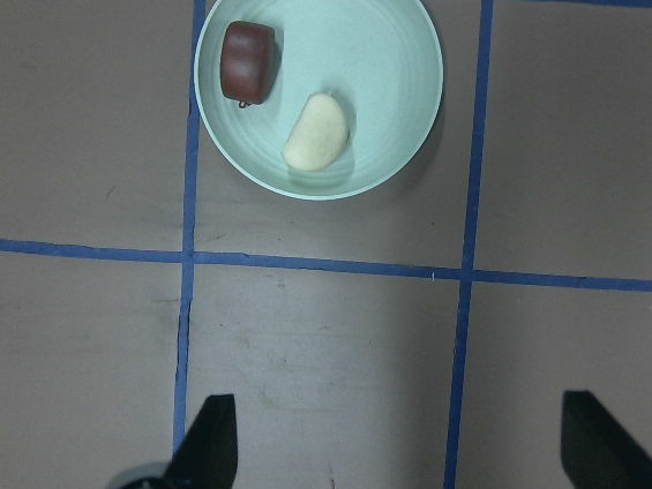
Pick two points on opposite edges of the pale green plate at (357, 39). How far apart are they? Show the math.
Physical span ≈ 19.9 cm
Edges: (195, 73), (442, 73)
Span in the image = 442 − 195 = 247 px
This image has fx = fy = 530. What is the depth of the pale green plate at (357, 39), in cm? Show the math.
Depth = focal length × physical span / span in the image = 530 × 19.9 / 247 = 42.7 cm
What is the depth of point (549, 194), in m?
0.457
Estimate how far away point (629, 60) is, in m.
0.449
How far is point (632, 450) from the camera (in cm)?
11.4
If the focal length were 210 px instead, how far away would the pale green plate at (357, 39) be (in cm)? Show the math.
Depth = focal length × physical span / span in the image = 210 × 19.9 / 247 = 16.9 cm
